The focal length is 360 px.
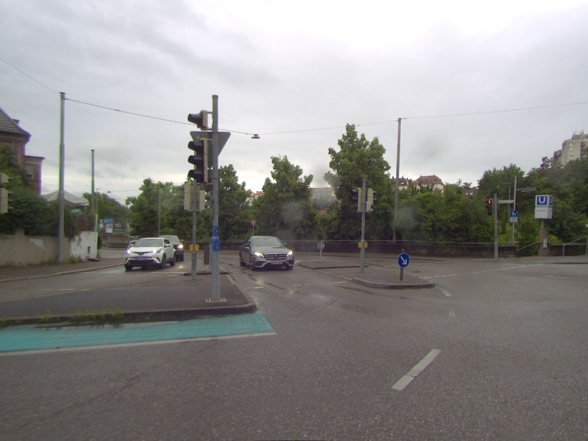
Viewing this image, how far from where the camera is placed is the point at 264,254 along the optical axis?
15.2m

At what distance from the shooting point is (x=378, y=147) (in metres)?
29.6

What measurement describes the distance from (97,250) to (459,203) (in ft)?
85.4

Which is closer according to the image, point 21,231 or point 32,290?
point 32,290

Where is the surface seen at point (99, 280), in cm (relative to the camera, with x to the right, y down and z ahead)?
(-606, 180, 1128)

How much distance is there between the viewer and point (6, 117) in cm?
2576

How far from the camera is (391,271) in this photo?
1213cm

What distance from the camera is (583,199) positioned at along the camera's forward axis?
6677cm

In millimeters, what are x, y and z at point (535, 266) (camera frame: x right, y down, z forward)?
(9375, 1705, 13983)

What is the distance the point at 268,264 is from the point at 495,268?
891 centimetres

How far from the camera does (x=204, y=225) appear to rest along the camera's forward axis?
159 feet

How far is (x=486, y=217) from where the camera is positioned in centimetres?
2250

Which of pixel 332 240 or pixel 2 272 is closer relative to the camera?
pixel 2 272

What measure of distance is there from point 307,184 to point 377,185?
35.6 feet

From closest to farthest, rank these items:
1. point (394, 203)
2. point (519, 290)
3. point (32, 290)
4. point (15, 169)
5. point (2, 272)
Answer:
1. point (519, 290)
2. point (32, 290)
3. point (2, 272)
4. point (15, 169)
5. point (394, 203)

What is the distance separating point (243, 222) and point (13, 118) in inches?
883

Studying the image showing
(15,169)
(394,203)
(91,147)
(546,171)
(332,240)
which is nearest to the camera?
(15,169)

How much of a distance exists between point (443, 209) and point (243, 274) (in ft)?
50.6

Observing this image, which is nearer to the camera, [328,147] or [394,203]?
[394,203]

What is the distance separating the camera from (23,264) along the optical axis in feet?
54.9

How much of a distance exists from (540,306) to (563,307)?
37cm

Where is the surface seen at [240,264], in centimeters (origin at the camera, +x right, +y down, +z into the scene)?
(-248, 197, 1696)

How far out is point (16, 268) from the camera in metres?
15.0
